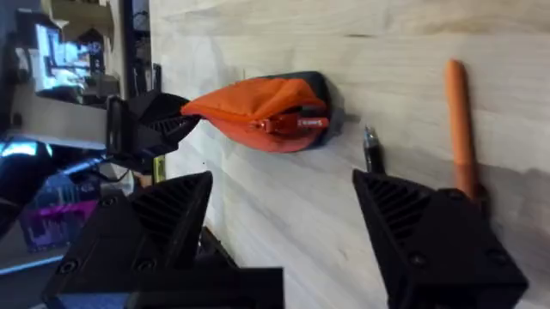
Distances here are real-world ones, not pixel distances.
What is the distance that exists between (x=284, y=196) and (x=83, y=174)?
0.314 meters

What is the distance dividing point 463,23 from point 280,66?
21.5cm

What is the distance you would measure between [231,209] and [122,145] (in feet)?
0.694

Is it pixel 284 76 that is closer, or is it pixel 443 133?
pixel 443 133

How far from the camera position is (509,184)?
0.193 metres

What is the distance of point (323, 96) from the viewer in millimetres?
316

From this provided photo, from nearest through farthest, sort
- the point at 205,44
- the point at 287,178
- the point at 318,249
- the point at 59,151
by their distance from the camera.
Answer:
1. the point at 318,249
2. the point at 287,178
3. the point at 59,151
4. the point at 205,44

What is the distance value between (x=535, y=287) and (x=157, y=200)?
22.1 cm

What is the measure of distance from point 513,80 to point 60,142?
1.522 ft

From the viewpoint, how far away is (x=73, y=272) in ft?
0.344

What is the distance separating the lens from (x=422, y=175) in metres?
0.240

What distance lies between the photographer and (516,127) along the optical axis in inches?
7.35

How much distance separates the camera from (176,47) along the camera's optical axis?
0.714 metres

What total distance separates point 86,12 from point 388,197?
8.517 feet

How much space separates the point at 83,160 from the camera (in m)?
0.446

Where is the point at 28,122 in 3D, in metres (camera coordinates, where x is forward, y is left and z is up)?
(0.370, 0.295, 0.033)

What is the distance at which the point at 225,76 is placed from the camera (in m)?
0.516

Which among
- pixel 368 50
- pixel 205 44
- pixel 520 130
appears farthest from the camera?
pixel 205 44

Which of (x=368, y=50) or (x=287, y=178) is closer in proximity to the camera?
(x=368, y=50)

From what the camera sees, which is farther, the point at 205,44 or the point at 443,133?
the point at 205,44

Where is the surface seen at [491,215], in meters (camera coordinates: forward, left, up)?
(0.202, -0.138, -0.042)

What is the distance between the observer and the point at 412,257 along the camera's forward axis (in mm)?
108

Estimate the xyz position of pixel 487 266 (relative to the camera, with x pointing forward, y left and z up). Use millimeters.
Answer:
(102, -68, -38)
